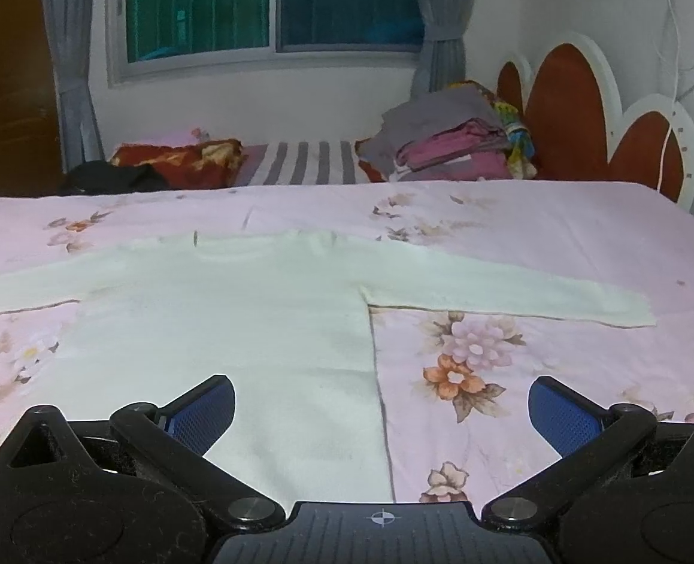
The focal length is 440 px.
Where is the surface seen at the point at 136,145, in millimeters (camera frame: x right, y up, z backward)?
(-933, 589, -1744)

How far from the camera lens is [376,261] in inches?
23.68

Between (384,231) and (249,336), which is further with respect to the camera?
(384,231)

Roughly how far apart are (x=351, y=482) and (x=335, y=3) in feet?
7.098

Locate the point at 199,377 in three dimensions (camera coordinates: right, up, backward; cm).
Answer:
(-14.4, -9.3, -41.1)

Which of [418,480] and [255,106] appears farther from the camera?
[255,106]

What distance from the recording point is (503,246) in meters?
0.635

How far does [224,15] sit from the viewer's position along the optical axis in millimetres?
1862

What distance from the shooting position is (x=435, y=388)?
40.0 cm

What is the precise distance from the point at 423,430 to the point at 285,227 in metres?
0.426

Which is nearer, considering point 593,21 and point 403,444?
point 403,444

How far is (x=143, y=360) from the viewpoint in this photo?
42.9 cm

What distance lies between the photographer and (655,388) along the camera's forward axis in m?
0.370

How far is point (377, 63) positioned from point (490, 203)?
153.4cm

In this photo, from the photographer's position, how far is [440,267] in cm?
58.9

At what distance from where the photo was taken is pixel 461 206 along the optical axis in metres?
0.755

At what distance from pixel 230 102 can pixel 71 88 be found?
86.8 cm

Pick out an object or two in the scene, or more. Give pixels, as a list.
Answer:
- brown door [5, 61]
